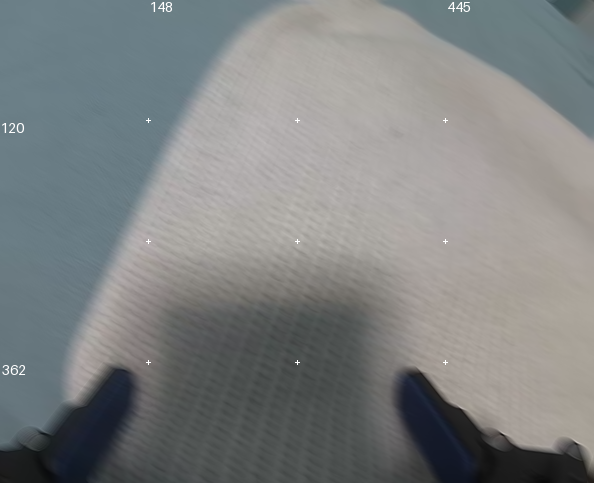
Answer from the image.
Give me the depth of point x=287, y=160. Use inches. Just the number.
4.7

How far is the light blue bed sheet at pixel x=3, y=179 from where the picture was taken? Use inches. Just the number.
4.2

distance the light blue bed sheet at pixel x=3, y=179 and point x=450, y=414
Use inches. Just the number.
8.2

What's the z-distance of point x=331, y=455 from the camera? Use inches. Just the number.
3.2

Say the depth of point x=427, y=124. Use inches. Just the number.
5.5

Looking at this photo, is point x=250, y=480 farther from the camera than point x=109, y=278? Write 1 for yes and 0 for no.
0

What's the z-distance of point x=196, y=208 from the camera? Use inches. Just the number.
4.2

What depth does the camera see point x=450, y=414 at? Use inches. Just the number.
2.8

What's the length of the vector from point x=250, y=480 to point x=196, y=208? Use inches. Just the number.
3.5

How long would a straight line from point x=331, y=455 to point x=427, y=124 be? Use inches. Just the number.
5.7

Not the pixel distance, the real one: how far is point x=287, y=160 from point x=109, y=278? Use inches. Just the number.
3.0

